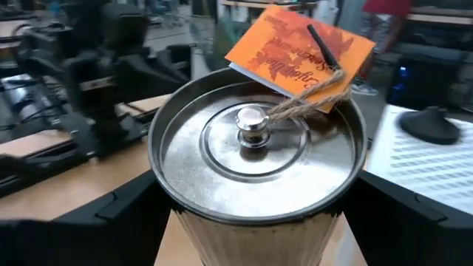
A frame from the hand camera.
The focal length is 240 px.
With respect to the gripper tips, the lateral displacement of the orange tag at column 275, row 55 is 0.7 cm right.
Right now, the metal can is 2.7 cm from the gripper tips.
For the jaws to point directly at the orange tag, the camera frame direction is up.
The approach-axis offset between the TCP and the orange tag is 1.6 cm.
